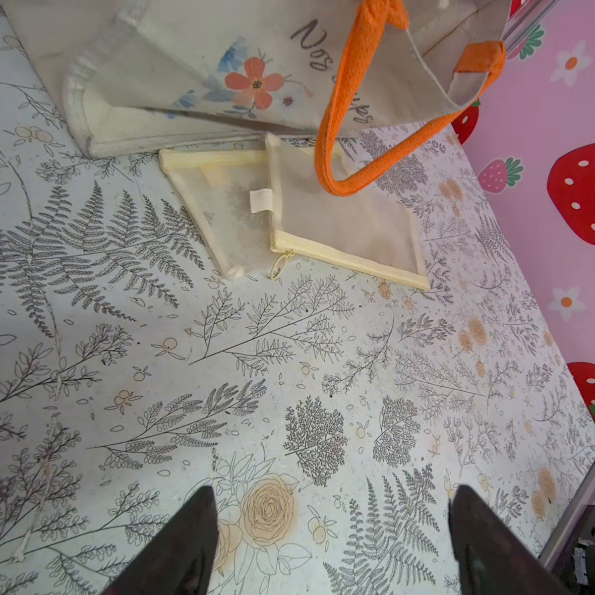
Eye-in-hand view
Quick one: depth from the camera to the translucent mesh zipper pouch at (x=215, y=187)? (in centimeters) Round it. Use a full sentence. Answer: The translucent mesh zipper pouch at (x=215, y=187) has a depth from the camera of 30 cm.
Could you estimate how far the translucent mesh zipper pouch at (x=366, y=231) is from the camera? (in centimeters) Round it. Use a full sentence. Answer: Along the camera's viewing axis, the translucent mesh zipper pouch at (x=366, y=231) is 40 cm out.
